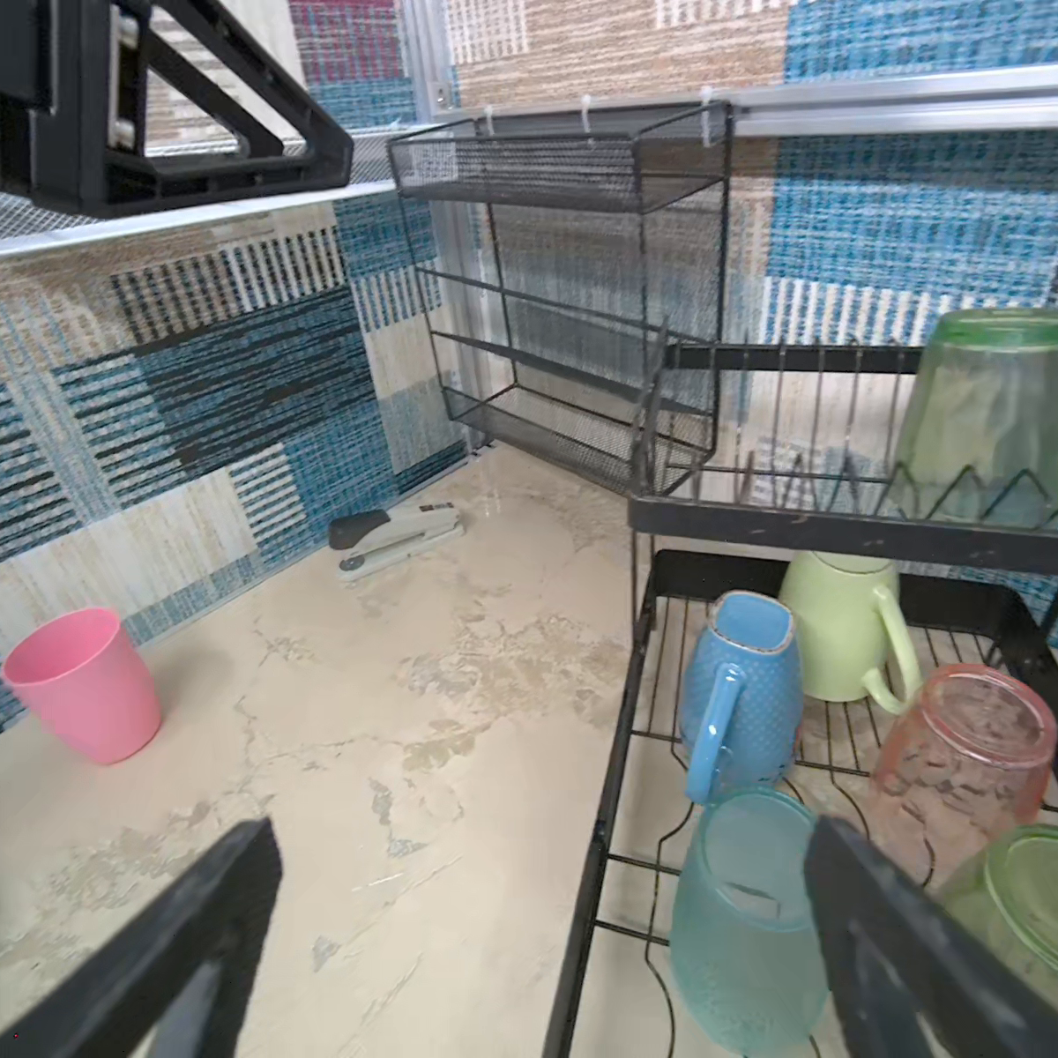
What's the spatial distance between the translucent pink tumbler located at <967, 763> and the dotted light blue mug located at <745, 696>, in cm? The straight-line distance between the translucent pink tumbler located at <967, 763> and the dotted light blue mug located at <745, 696> is 11.6 cm.
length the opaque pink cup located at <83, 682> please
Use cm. Along its longest axis, the opaque pink cup located at <83, 682> measures 12.3 cm.
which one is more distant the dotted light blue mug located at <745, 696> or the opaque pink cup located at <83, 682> Looking at the dotted light blue mug located at <745, 696> and the opaque pink cup located at <83, 682>, the one further back is the opaque pink cup.
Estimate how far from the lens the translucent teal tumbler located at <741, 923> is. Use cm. The translucent teal tumbler located at <741, 923> appears at a camera distance of 24.7 cm.
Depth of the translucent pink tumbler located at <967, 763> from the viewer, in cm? The translucent pink tumbler located at <967, 763> is at a depth of 32.0 cm.
